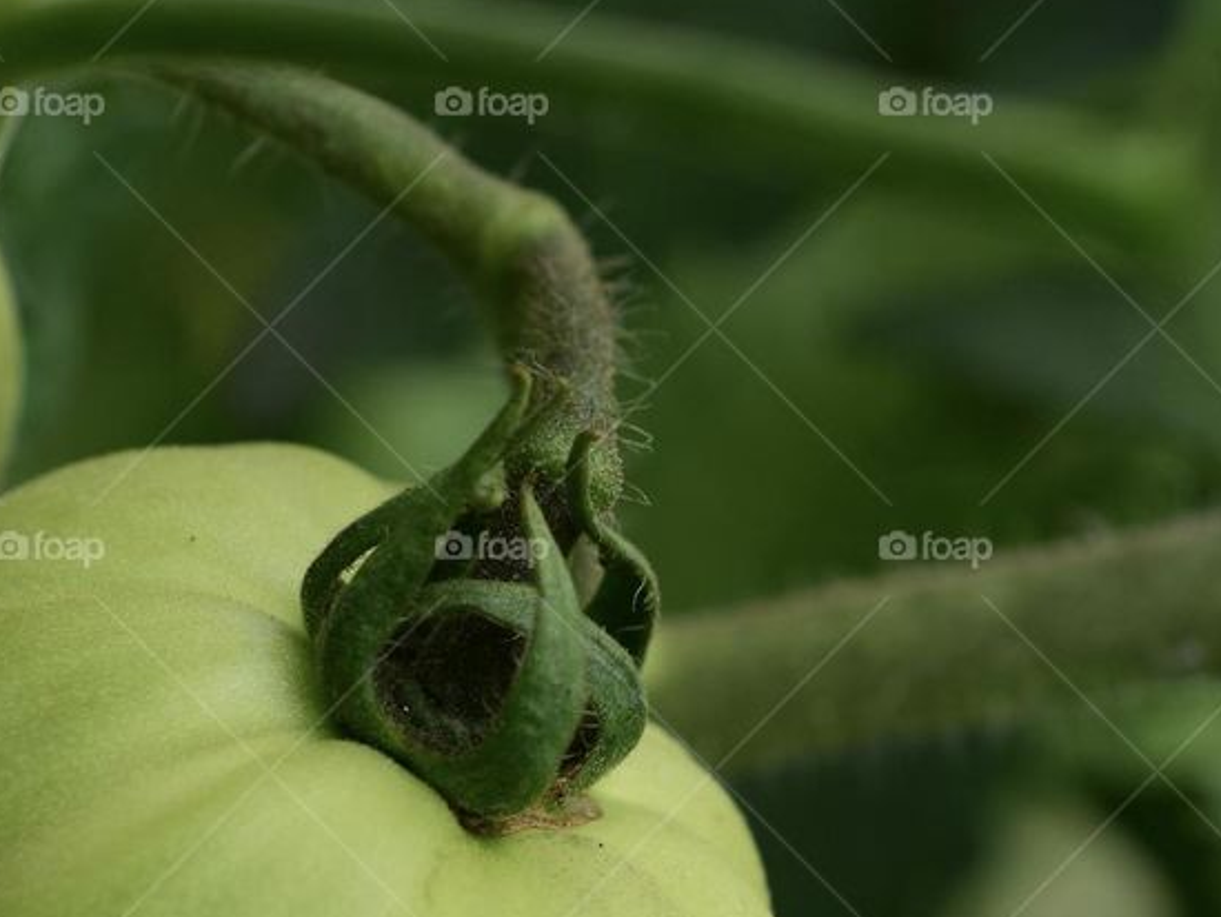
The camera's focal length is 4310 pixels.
Can I get the width of the green tomato calyx at (x=489, y=620)? Use a full sentence. -> Edge to edge, the green tomato calyx at (x=489, y=620) spans 0.9 inches.
Along the viewing direction, how far away is the green tomato calyx at (x=489, y=620)? Use a full sentence. -> The distance from the camera to the green tomato calyx at (x=489, y=620) comes out to 11.2 inches.
